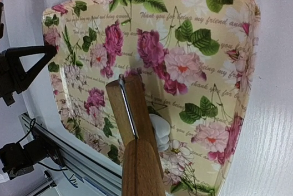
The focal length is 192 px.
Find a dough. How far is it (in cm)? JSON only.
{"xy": [159, 130], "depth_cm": 17.7}
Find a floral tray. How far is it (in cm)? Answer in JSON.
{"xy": [225, 58], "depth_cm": 12.5}
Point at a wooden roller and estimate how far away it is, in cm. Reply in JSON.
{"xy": [129, 110], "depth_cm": 14.4}
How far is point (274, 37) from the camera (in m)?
0.098
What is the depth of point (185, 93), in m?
0.158
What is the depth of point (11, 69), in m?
0.217
